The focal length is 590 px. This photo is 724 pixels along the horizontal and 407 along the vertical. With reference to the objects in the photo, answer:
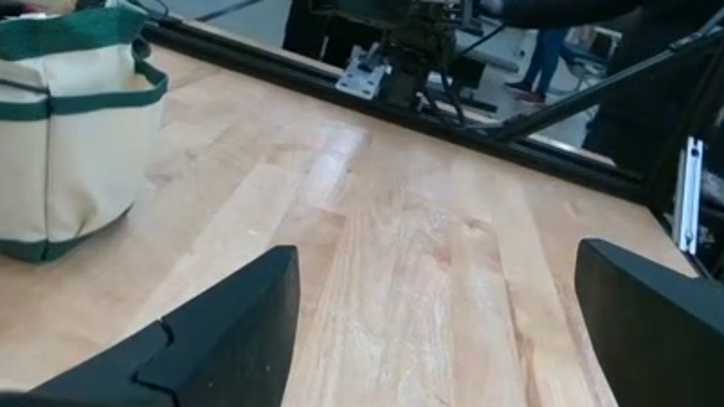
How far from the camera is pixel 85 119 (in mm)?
304

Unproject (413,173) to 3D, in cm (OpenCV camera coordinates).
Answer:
(5.5, -3.2, 62.0)

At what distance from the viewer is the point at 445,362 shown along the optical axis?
37.1 cm

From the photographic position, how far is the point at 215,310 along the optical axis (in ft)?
0.26

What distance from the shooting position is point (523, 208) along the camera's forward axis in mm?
626

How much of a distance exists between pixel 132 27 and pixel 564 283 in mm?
393

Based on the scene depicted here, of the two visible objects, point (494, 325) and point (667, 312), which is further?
point (494, 325)

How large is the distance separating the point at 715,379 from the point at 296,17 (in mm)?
1078

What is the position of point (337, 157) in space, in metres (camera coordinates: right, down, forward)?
(-0.025, -0.048, 0.601)

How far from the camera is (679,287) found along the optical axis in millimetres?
82

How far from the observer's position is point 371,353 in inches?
14.10

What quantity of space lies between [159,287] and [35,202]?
8.4 cm

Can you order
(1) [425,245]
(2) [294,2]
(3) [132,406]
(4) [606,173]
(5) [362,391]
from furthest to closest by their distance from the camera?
(2) [294,2], (4) [606,173], (1) [425,245], (5) [362,391], (3) [132,406]

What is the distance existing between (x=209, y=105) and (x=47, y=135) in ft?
1.10

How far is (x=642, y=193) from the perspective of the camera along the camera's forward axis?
2.456 feet

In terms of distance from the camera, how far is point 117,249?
0.38 metres

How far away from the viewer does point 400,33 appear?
72.5 centimetres

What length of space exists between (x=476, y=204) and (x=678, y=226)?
26.8 cm

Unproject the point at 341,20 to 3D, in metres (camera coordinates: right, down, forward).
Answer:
(-0.038, -0.338, 1.058)

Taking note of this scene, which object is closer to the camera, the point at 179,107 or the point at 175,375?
the point at 175,375

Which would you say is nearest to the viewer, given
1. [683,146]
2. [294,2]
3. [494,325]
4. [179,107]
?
[494,325]

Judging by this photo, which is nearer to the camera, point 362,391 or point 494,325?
point 362,391

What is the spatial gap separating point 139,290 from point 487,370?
218 millimetres
